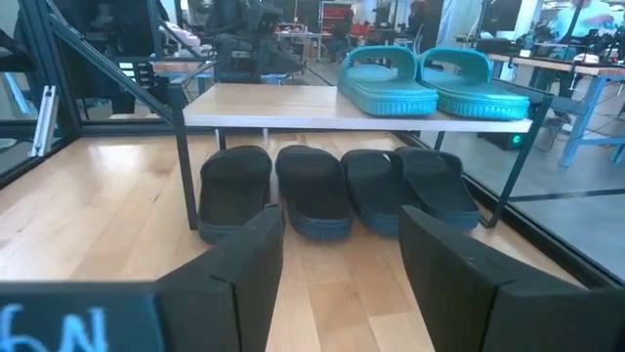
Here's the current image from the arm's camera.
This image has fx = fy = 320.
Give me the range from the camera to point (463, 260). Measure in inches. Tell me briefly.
The depth is 2.8 inches.

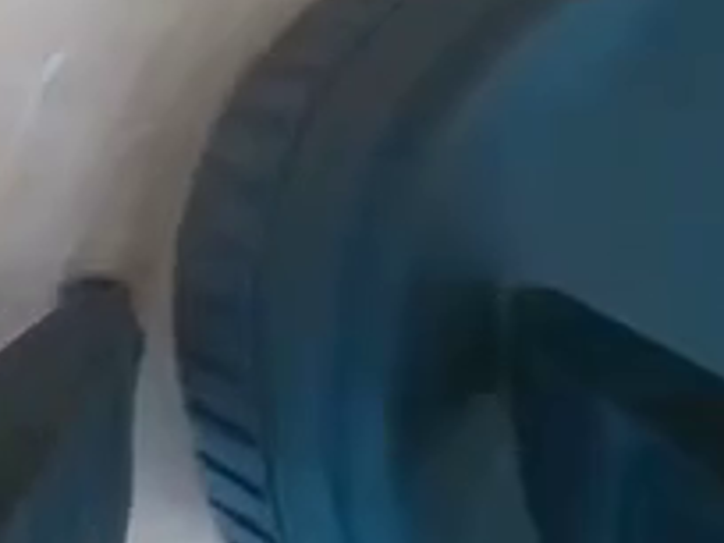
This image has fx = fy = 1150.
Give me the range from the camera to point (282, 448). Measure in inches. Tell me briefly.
The depth is 4.1 inches.

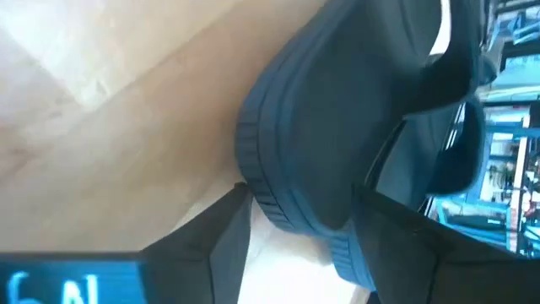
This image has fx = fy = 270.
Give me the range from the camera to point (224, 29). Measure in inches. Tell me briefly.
The depth is 4.4 inches.

